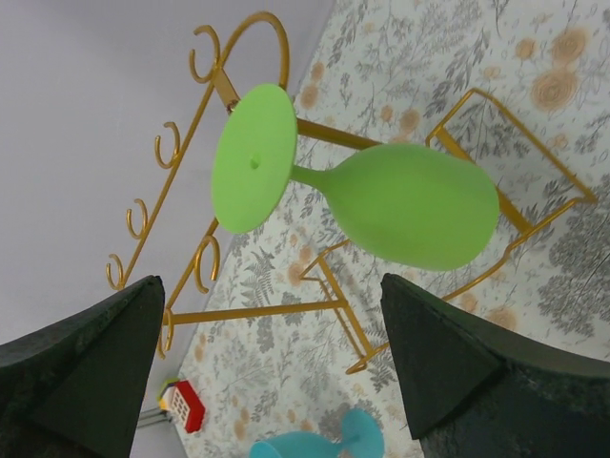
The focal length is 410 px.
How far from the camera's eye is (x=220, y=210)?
217 millimetres

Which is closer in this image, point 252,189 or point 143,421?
point 252,189

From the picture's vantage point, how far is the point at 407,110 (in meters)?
0.543

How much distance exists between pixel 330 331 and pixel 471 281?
236 mm

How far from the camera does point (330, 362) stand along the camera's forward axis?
0.629 m

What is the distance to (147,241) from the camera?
0.733 meters

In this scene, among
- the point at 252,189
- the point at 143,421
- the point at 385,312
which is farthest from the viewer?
the point at 143,421

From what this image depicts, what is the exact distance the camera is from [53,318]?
71.3 cm

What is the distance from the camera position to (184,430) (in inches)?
35.22

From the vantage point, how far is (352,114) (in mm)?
611

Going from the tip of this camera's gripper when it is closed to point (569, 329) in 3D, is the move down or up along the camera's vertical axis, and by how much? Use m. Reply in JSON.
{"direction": "down", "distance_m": 0.076}

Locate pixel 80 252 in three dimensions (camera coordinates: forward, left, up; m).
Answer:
(0.666, 0.380, -0.039)

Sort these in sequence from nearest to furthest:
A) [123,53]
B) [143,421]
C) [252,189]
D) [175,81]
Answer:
[252,189]
[123,53]
[175,81]
[143,421]

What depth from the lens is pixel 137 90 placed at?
1.863 ft

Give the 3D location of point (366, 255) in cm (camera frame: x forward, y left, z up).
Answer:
(58.4, -8.4, -3.7)

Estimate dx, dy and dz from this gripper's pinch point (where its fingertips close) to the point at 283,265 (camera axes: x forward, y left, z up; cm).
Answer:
(56.7, 2.6, -4.4)

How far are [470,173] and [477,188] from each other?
0.036ft

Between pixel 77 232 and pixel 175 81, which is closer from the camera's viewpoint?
pixel 175 81

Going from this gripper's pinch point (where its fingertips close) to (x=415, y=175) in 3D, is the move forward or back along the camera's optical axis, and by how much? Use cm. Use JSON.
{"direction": "forward", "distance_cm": 9.2}

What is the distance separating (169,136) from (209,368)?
1.700 ft

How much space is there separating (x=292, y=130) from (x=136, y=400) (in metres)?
0.120

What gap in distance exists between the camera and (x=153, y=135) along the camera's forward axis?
2.032 feet

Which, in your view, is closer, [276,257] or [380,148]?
[380,148]

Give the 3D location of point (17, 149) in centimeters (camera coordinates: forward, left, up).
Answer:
(52.3, 38.6, 10.7)

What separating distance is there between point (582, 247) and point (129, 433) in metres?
0.425

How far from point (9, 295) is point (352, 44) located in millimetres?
674

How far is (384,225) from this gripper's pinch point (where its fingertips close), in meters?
0.111
